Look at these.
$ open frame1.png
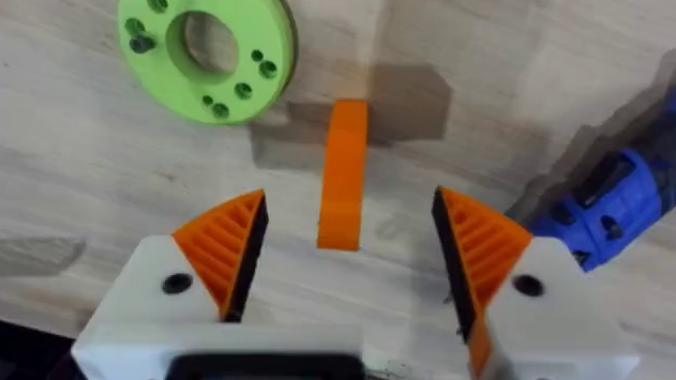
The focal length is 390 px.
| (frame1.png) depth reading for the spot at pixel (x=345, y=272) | 12.4 in. |
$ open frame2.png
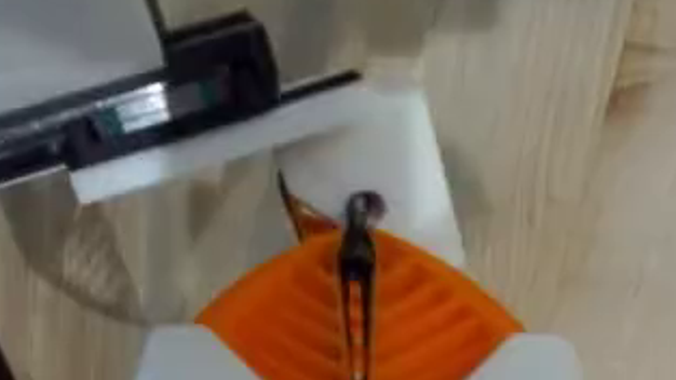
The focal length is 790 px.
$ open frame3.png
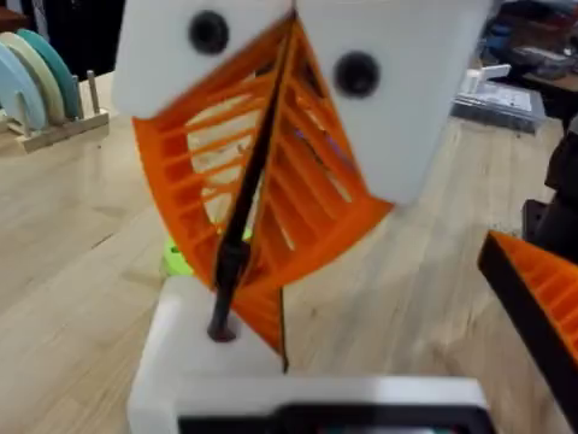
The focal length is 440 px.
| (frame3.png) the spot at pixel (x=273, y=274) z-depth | 5.8 in. |
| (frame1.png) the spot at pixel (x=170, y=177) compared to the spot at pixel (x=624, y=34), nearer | The spot at pixel (x=624, y=34). |
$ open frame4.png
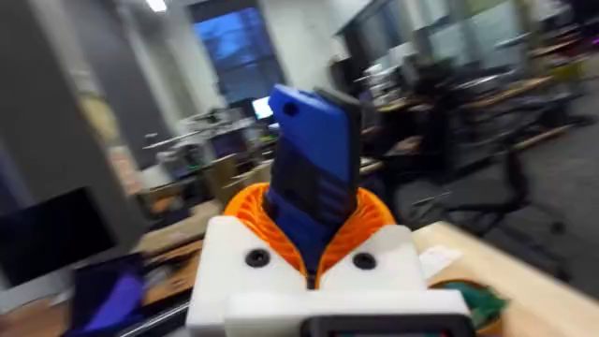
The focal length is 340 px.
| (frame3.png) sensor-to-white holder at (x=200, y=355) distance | 4.9 in. |
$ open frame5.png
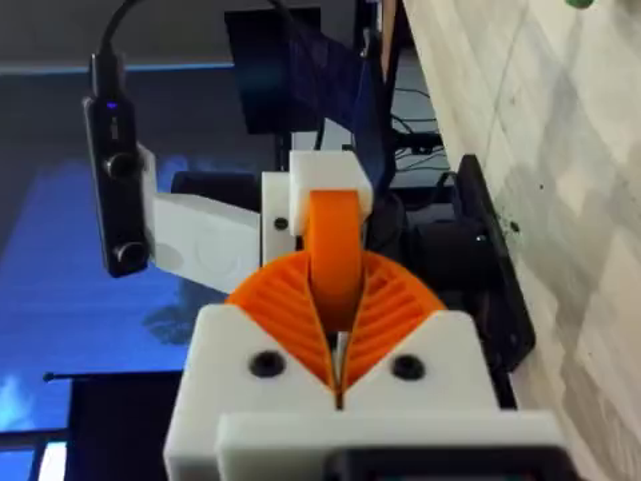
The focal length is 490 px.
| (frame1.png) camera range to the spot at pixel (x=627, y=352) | 3.7 in. |
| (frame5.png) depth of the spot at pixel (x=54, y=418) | 91.9 in. |
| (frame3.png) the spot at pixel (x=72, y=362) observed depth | 12.2 in. |
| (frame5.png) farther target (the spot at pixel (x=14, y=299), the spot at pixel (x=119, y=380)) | The spot at pixel (x=14, y=299). |
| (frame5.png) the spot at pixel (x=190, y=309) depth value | 102.1 in. |
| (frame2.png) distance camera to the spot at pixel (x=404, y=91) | 7.9 in. |
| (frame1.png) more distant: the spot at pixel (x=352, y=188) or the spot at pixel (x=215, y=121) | The spot at pixel (x=215, y=121). |
